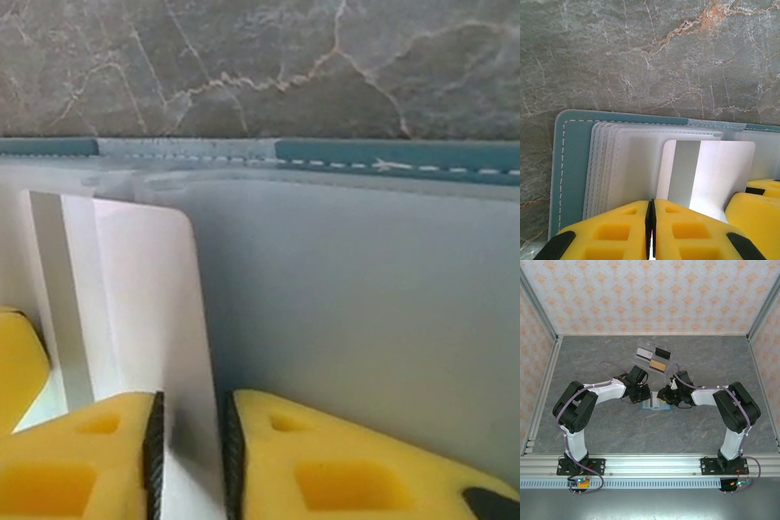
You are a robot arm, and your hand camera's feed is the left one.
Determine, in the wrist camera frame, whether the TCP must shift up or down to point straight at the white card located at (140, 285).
up
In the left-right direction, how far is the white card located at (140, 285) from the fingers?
left by 0.9 cm
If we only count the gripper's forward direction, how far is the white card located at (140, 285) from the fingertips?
1.2 cm
